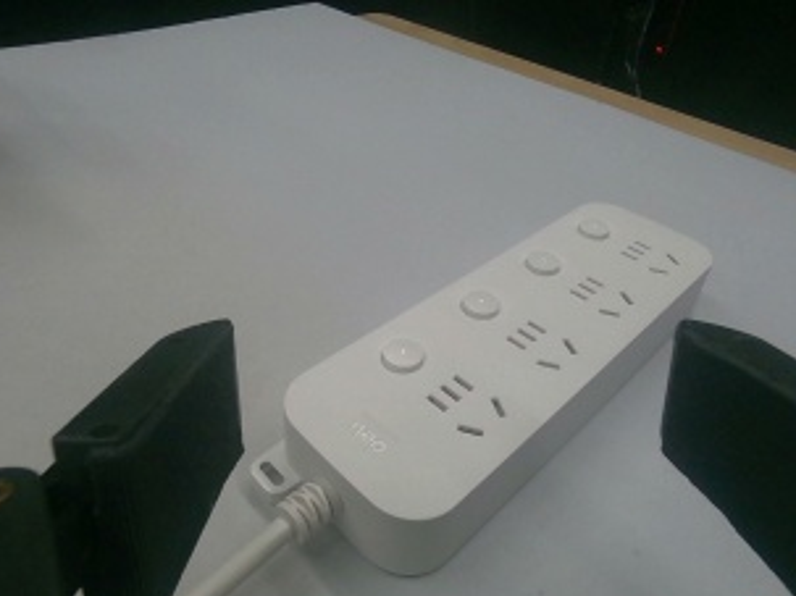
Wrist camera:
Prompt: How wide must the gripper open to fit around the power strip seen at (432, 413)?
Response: 71mm.

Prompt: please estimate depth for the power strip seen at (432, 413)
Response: 179mm.

